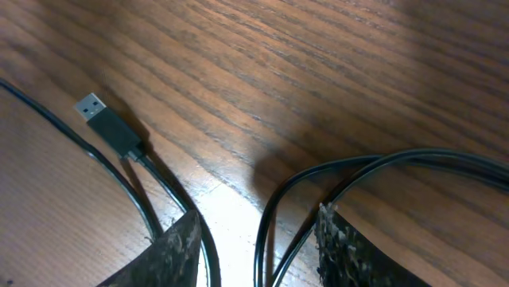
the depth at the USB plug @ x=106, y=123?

about 135 mm

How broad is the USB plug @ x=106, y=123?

about 13 mm

